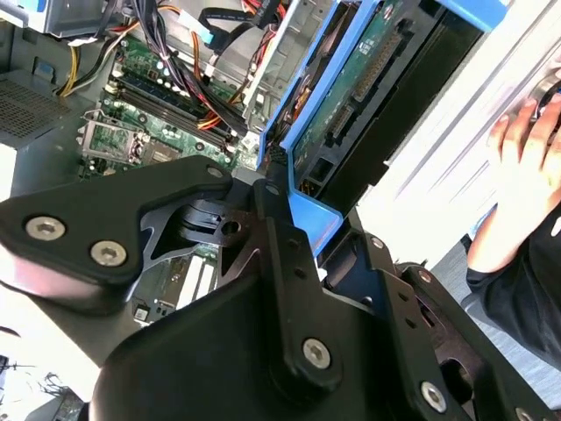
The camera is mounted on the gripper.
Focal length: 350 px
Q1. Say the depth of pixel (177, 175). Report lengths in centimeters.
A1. Maybe 9.8cm.

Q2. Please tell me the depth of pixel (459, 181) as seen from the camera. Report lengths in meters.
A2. 0.485m or so.

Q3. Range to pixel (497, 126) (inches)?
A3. Somewhere near 17.2in.

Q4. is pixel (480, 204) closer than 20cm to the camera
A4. No.

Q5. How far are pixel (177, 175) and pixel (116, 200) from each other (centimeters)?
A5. 2.2cm or so.

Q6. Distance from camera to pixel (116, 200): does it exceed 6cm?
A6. Yes.

